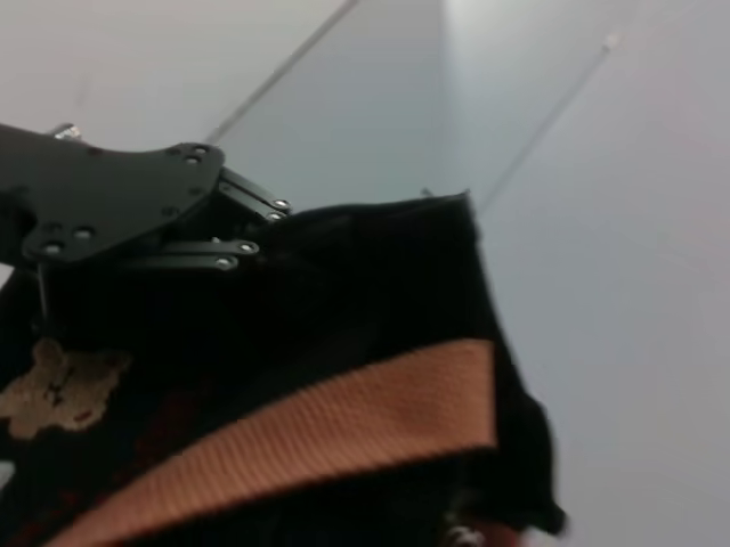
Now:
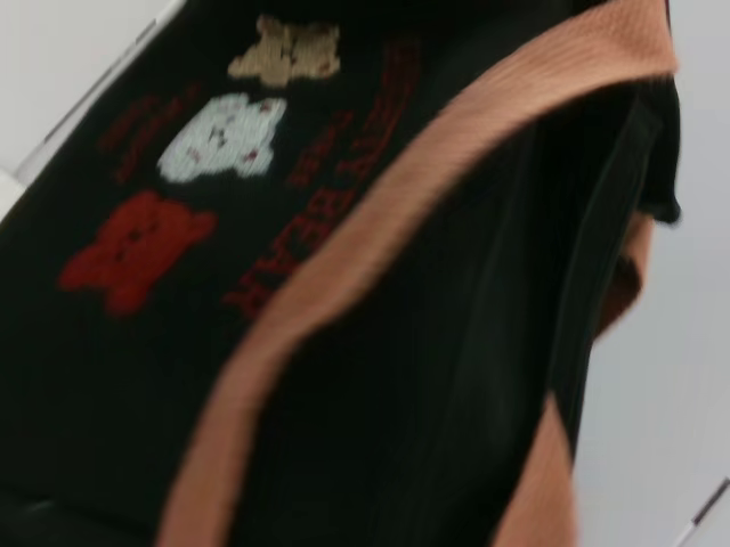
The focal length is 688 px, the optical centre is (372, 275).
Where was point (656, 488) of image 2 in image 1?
out of view
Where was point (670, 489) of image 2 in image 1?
out of view
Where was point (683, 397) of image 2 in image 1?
out of view
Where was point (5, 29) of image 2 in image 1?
out of view
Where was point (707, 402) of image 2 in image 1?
out of view
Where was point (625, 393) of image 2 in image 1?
out of view
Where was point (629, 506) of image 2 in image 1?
out of view
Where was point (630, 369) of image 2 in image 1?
out of view
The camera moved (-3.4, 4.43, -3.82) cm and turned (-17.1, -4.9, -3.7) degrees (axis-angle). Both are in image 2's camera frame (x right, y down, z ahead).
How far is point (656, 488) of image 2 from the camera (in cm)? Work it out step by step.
Match in image 1: out of view, so can't triangulate
Estimated depth ≈ 42.1 cm
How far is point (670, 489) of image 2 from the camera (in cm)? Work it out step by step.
Match in image 1: out of view, so can't triangulate
Estimated depth ≈ 41.9 cm
